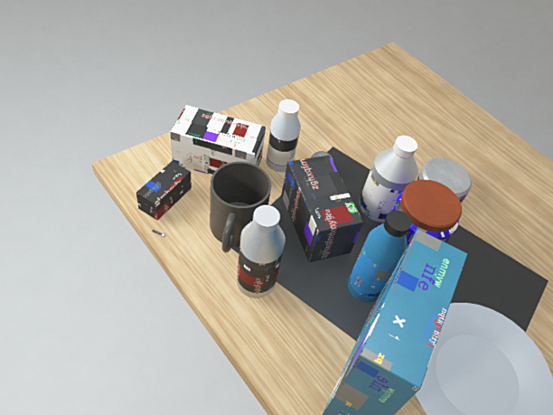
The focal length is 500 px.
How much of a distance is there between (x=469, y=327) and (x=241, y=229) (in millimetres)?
340

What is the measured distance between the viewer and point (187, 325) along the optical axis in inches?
57.61

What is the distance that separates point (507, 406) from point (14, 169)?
1.66 metres

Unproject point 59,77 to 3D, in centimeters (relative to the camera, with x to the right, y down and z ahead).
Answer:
(-86.5, -52.0, 203.6)

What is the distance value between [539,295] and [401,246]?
0.29m

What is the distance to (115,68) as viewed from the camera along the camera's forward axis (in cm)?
211.0

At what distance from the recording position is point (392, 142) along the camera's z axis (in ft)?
2.94

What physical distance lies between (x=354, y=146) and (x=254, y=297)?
1.149 ft

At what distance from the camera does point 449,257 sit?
51.9 cm

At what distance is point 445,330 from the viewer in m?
0.67

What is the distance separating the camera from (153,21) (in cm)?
234.4

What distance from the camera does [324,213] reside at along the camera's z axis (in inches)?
26.64

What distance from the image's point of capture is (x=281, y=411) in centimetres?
59.3

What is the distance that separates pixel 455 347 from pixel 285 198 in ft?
1.06

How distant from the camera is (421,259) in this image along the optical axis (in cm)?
51.3

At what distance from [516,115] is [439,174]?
169.7 centimetres

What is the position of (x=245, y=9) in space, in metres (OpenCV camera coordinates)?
(-0.155, -0.993, 2.500)

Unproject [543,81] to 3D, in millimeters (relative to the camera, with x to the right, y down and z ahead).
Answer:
(1343, -631, 2434)
